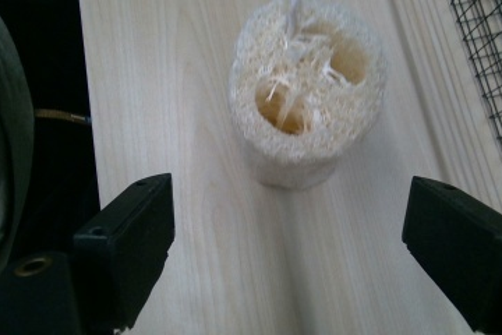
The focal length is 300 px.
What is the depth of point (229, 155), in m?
0.188
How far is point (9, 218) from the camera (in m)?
0.257
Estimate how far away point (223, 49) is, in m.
0.200
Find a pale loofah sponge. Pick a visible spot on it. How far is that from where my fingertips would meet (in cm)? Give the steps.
Where the fingertips would meet: pixel (282, 185), depth: about 11.2 cm
Pale loofah sponge: pixel (307, 80), depth: about 11.2 cm
Forward = object depth - fingertip depth = 11.2 - 11.2 = 0.0 cm
Right of the fingertips: about 0.9 cm
Down from the fingertips: about -3.9 cm
Distance = sqrt(forward^2 + right^2 + down^2) = sqrt(0.0^2 + 0.9^2 + (-3.9)^2) = 4.0 cm
